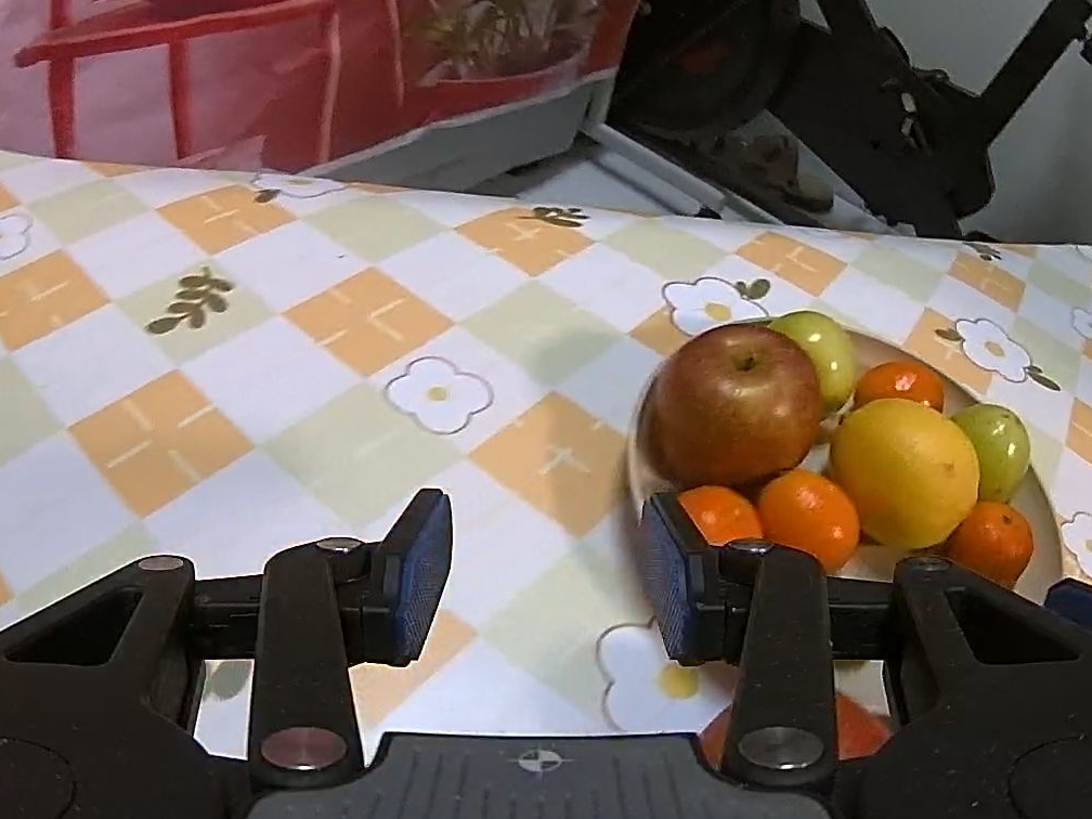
Operator: Now determine: the exercise bike @ (723, 48) or the red apple @ (735, 410), which is farther from the camera?
Robot: The exercise bike.
Operator: will need to grip the red apple @ (735, 410), how wide is it
In cm, please.
Robot: 6.4 centimeters.
Operator: Compute the depth of the plate @ (1036, 576) in camera coordinates. In cm, please.
Robot: 28.2 centimeters.
